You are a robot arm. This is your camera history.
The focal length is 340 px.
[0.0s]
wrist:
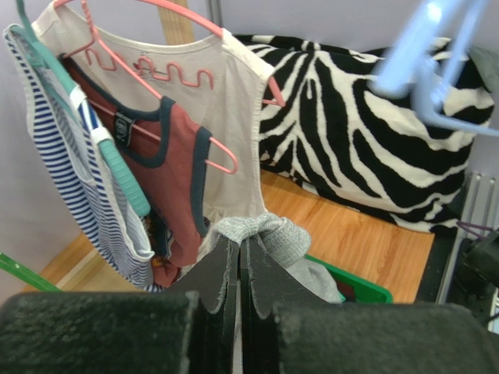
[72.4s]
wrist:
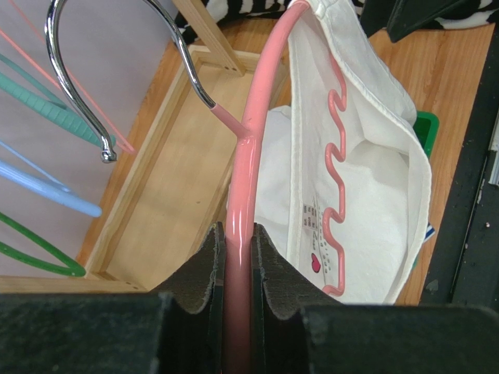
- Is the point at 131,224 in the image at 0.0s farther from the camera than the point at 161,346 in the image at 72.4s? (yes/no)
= yes
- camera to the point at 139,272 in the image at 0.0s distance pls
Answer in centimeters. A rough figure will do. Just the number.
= 51
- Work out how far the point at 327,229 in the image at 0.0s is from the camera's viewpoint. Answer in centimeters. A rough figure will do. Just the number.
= 76
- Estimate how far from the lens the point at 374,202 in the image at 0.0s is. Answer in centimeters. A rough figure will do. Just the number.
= 74
